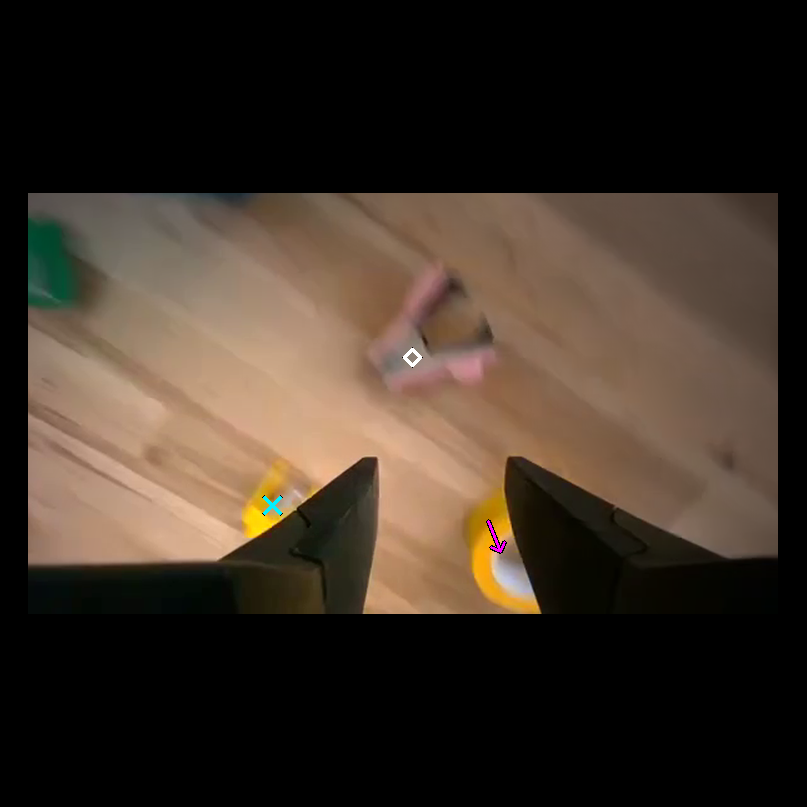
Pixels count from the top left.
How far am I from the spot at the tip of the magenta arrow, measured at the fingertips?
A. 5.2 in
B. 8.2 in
A
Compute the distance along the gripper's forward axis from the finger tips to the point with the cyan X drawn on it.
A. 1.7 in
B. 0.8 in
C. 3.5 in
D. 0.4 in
C
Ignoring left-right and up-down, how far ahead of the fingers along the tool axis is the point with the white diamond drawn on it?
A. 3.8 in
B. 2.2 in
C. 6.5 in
A
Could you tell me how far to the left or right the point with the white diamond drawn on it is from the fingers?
Left by 0.4 in
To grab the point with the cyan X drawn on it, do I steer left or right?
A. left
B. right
A
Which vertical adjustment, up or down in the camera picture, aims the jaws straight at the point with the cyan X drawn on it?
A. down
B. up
A
